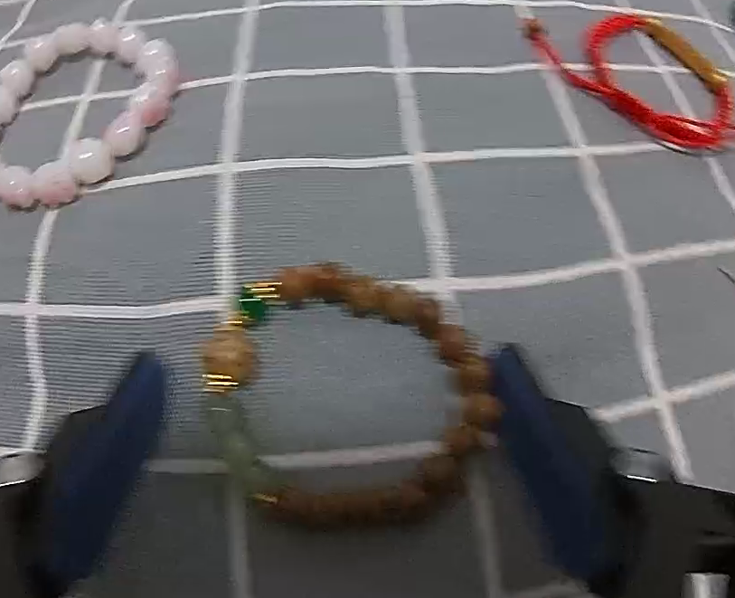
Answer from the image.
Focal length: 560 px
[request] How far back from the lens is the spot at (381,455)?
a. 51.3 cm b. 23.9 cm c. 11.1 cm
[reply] c
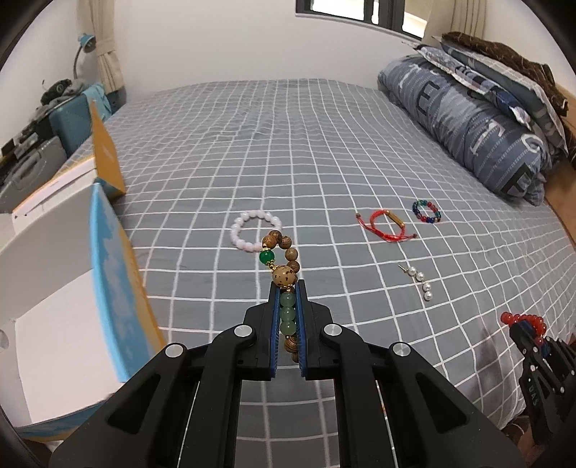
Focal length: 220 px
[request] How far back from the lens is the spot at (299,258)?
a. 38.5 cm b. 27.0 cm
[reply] b
